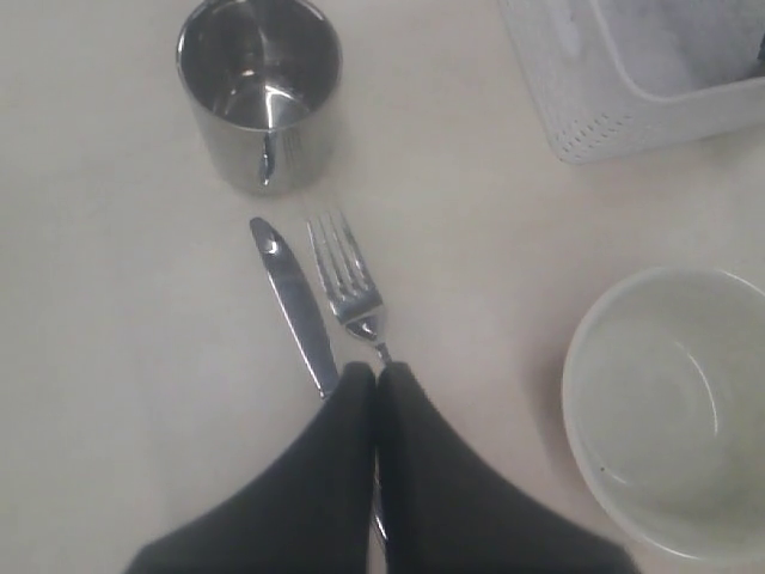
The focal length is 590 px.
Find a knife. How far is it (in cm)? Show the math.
Position in the image: (293, 305)
Edge pixels: (282, 311), (313, 297)
Size in pixels = sqrt((313 - 282)^2 + (311 - 297)^2) = 34 px
Physical size: about 1.6 cm
Distance from the camera = focal length * physical size / size in pixels = 590 * 1.6 / 34 = 27.8 cm
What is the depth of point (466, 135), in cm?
33.5
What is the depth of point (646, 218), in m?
0.336
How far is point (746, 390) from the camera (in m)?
0.286
